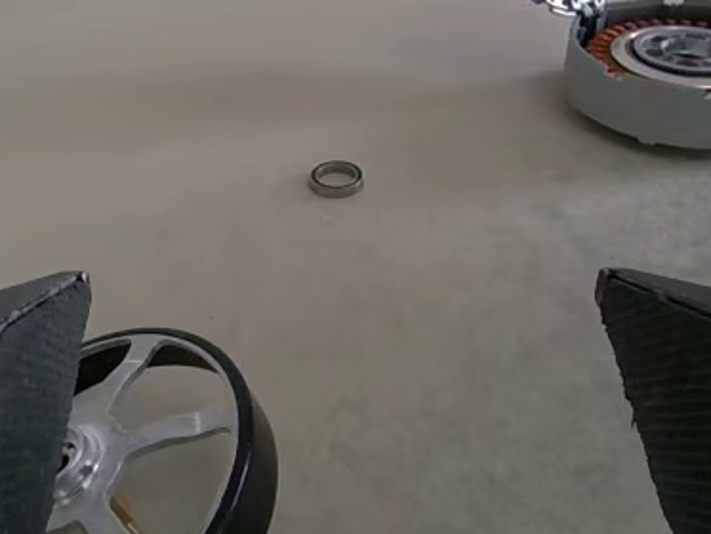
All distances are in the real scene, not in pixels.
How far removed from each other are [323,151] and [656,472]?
0.21m

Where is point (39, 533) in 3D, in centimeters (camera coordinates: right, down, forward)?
(-3.4, 2.9, 7.8)

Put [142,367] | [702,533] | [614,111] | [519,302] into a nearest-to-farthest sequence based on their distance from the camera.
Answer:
[702,533], [142,367], [519,302], [614,111]

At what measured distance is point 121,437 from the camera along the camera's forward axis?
0.485 feet

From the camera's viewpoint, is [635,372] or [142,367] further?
[142,367]

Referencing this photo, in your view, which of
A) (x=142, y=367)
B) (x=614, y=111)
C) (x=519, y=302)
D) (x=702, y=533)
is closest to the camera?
(x=702, y=533)

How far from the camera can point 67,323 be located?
9.1cm

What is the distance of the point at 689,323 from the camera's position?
0.09 m

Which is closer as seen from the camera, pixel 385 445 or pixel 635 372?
pixel 635 372

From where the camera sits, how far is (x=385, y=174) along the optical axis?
279mm

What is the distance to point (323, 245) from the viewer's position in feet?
0.81

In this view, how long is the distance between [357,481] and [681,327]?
4.12 inches

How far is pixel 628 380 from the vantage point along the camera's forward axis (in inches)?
4.00

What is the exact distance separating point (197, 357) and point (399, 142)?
159mm

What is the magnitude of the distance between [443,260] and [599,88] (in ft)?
0.34

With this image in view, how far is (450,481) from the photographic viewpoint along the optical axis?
17.7 centimetres

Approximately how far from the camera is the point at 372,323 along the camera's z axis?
0.22 meters

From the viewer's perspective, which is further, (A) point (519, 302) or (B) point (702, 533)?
(A) point (519, 302)

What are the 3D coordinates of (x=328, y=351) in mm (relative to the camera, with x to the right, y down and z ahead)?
(-8, 23, 208)

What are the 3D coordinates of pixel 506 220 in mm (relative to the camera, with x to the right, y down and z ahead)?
(49, -16, 259)

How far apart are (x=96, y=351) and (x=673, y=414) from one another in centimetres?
11.9

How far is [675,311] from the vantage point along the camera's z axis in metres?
0.09
